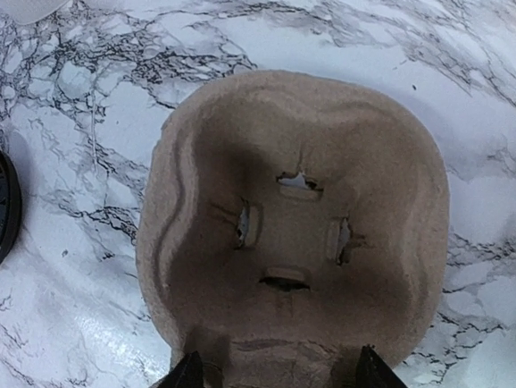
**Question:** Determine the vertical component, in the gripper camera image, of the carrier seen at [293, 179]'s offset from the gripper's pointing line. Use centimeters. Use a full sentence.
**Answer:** The TCP, moving up or down in the tool frame to center on the carrier seen at [293, 179], needs to go 4.1 cm up.

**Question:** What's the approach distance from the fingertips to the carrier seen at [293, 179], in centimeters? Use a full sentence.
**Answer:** In the pointing direction, the distance still to close between the jaws and the carrier seen at [293, 179] is 6.7 cm.

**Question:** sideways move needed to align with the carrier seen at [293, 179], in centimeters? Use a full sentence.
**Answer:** The lateral move that lines the hand up with the carrier seen at [293, 179] is 0.7 cm right.

